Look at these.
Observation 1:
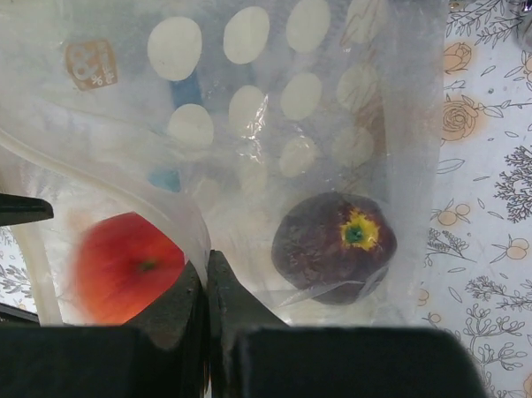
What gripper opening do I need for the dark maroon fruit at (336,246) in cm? 8.7cm
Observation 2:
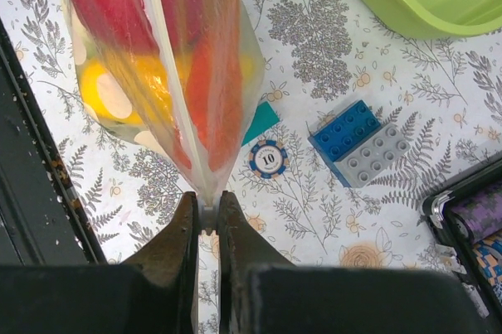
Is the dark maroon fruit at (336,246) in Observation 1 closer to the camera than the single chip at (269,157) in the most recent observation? yes
